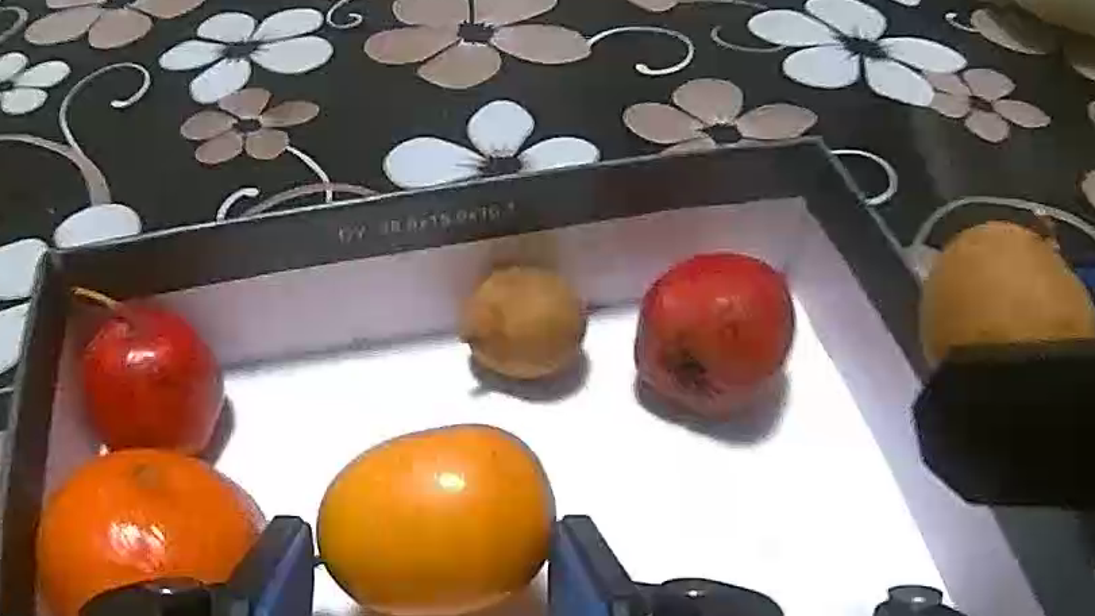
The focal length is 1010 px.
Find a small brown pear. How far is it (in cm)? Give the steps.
Pixel: (524, 323)
Endpoints: (461, 317), (585, 331)
Size in pixels = √((585 − 461)² + (331 − 317)²) = 125 px
Actual size ≈ 2.6 cm
Depth = focal length × actual size / size in pixels = 1010 × 2.6 / 125 = 21.0 cm
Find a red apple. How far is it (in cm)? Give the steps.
Pixel: (153, 377)
Endpoints: (76, 377), (222, 377)
Size in pixels = 222 − 76 = 146 px
Actual size ≈ 3.1 cm
Depth = focal length × actual size / size in pixels = 1010 × 3.1 / 146 = 21.4 cm
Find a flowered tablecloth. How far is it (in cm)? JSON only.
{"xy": [301, 53], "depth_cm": 32.9}
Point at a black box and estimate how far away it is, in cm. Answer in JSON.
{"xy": [882, 255], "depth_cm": 19.5}
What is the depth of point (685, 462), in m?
0.205
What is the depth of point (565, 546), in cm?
13.5
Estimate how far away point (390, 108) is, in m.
0.304
